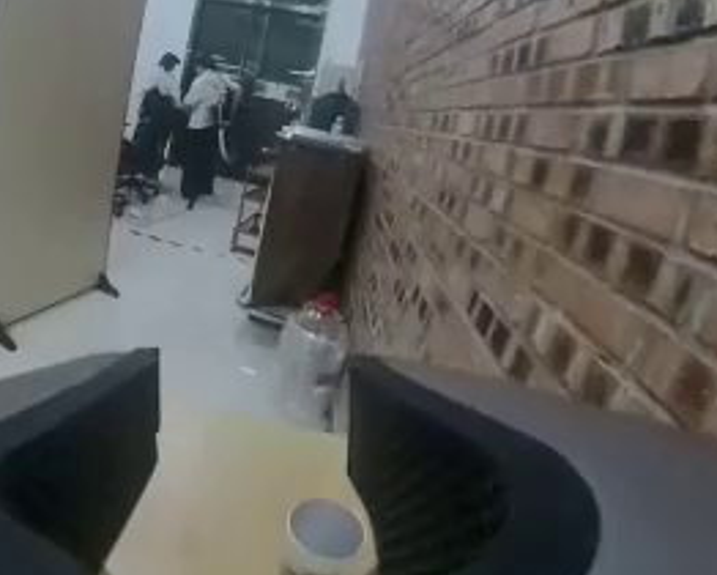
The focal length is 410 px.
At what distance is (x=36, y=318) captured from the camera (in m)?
1.61

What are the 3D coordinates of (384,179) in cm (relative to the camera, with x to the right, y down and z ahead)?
(11.9, -44.5, 172.1)

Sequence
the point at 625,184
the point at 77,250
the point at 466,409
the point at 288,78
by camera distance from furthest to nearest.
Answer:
the point at 288,78 > the point at 77,250 > the point at 625,184 > the point at 466,409

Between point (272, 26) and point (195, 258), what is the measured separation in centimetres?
367.5

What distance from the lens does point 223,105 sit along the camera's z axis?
12.570 ft

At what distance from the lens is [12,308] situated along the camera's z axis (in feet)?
4.74

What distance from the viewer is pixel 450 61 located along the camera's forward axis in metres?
1.03

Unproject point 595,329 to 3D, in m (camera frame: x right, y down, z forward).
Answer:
(0.245, 0.054, 0.437)

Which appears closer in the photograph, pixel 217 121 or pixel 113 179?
pixel 113 179

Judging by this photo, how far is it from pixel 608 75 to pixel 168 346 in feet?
6.35

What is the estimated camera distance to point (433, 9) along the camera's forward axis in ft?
4.08

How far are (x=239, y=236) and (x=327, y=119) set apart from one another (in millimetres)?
1210

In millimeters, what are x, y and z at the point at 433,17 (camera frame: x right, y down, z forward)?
(302, -886, 1226)

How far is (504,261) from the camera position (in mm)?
652

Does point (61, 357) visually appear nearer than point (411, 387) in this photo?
No

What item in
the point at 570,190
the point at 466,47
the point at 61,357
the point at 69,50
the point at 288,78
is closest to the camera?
the point at 570,190

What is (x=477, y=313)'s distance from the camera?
0.72 metres

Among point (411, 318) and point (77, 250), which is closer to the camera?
point (411, 318)

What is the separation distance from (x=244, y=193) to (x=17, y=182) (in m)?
2.00

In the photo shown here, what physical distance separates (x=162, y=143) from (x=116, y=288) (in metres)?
2.29

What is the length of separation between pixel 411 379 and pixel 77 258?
2.17 m

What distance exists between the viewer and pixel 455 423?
0.09m

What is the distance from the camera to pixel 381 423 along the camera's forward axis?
106mm
